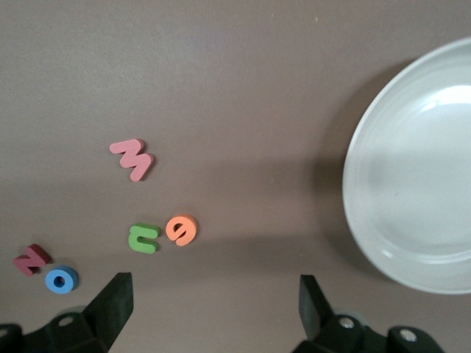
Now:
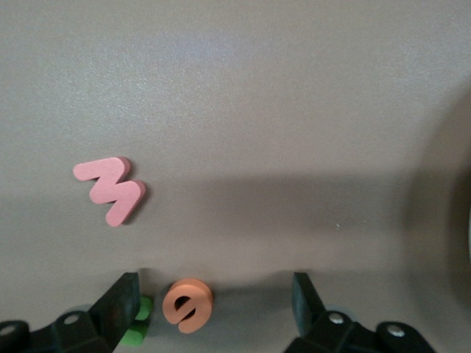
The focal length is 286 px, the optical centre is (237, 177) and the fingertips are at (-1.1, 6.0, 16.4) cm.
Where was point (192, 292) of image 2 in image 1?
[184, 221]
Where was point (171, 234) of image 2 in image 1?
[170, 186]
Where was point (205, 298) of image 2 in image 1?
[192, 224]
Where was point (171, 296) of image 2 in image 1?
[171, 222]
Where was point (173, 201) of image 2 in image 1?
[171, 166]
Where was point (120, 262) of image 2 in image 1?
[139, 204]
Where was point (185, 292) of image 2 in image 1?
[180, 221]
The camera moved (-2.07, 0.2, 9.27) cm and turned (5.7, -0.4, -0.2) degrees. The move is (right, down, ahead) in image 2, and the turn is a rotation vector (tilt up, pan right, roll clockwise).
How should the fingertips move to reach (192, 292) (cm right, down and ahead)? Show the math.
Match in image 1: (184, 221)
Lens distortion: small
Corrected for the turn = (184, 221) rotated by (-5.7, 0.4, 0.2) degrees = (185, 250)
Parallax in y = 250 - 292 = -42 px
Pixels from centre = 250 - 177 = 73 px
Depth = (focal length · move down - pixels from centre · move ahead) / parallax = (286 · 0.2 - 73 · 9.27) / (-42) = (57.2 - 676.71) / (-42) = -619.51 / (-42) = 14.8 cm
Right of the camera = (x - centre x) · depth / focal length = (192 - 237) · 14.8 / 286 = -2.3 cm
Down from the camera = (y - centre y) · depth / focal length = (292 - 177) · 14.8 / 286 = 6.0 cm
From the fingertips = (right, down, depth) - fingertips = (-2.3, 6.0, 14.8) - (-1.1, 6.0, 16.4) = (-1.2, 0.0, -1.6) cm
Would closing now pinch that exact spot? yes
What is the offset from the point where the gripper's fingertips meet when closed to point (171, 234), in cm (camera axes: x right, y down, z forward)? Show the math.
Match in image 1: (170, 186)
Lens distortion: small
Corrected for the turn = (170, 186) rotated by (-5.7, 0.4, 0.2) degrees = (171, 214)
Parallax in y = 214 - 234 = -20 px
Pixels from centre = 214 - 177 = 37 px
Depth = (focal length · move down - pixels from centre · move ahead) / parallax = (286 · 0.2 - 37 · 9.27) / (-20) = (57.2 - 342.99) / (-20) = -285.79 / (-20) = 14.3 cm
Right of the camera = (x - centre x) · depth / focal length = (171 - 237) · 14.3 / 286 = -3.3 cm
Down from the camera = (y - centre y) · depth / focal length = (234 - 177) · 14.3 / 286 = 2.9 cm
From the fingertips = (right, down, depth) - fingertips = (-3.3, 2.9, 14.3) - (-1.1, 6.0, 16.4) = (-2.2, -3.1, -2.1) cm
Would closing now pinch that exact spot? no
